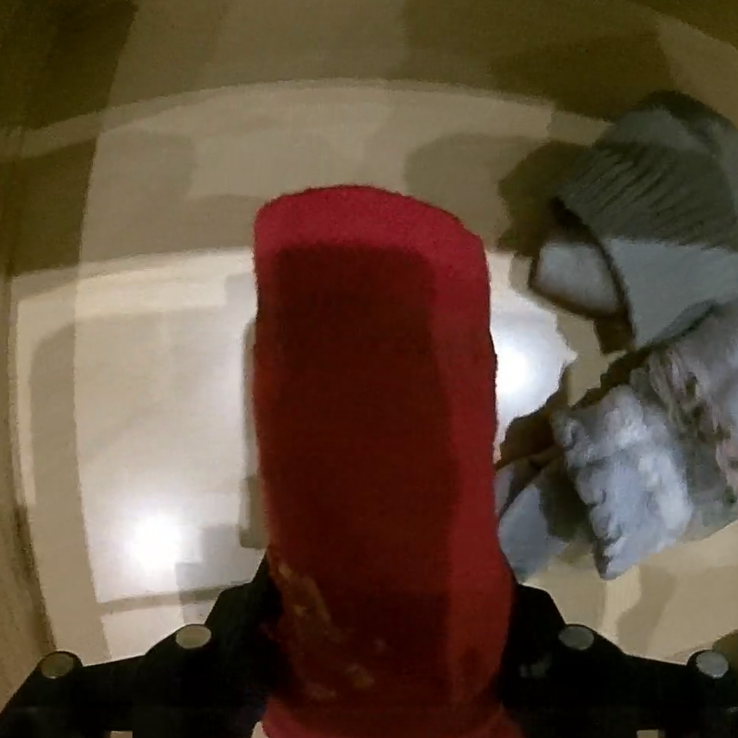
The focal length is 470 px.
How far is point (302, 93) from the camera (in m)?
0.114
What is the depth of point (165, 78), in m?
0.110
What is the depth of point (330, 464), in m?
0.078
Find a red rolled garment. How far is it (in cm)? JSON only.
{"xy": [376, 428], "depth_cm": 7.7}
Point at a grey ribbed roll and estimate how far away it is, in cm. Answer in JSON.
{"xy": [661, 197], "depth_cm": 9.6}
